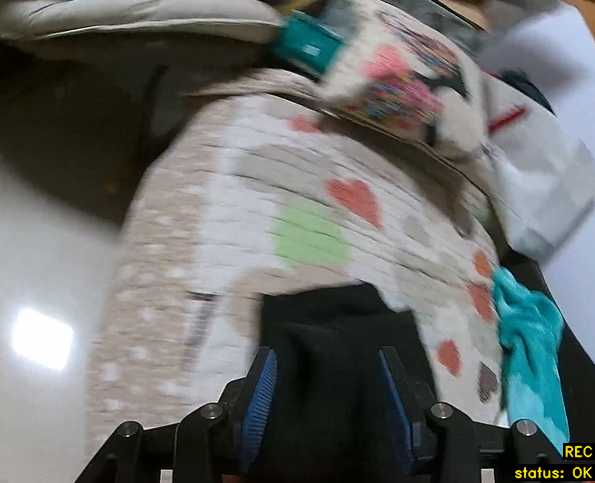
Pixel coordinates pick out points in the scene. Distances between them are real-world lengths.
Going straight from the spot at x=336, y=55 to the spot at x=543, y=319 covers 24.3in.
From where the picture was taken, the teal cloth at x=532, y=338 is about 14.5in away.
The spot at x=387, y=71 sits 14.1in from the camera.
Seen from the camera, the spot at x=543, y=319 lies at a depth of 15.6in.
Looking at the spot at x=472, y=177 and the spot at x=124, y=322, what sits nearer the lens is the spot at x=124, y=322.
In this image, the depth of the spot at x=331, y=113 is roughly 14.8in.
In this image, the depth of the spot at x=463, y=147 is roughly 16.1in.
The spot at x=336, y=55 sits 16.8in from the camera.
